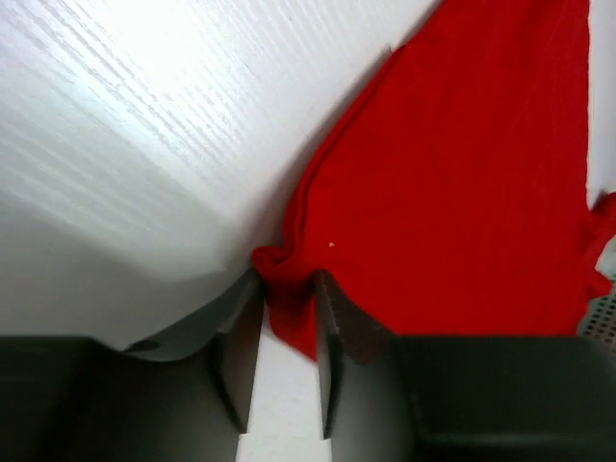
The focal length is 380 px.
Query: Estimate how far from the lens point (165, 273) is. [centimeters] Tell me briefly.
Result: In this image, the depth of point (165, 273) is roughly 12.5 centimeters.
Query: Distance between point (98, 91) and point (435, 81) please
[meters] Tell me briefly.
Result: Straight-line distance, point (98, 91) to point (435, 81): 0.149 meters.
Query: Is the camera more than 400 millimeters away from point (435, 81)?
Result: no
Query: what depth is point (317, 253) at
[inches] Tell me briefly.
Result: The depth of point (317, 253) is 6.2 inches.
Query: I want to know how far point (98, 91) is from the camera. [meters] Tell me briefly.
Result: In camera coordinates, point (98, 91) has a depth of 0.097 meters.
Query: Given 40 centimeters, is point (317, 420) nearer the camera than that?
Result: yes
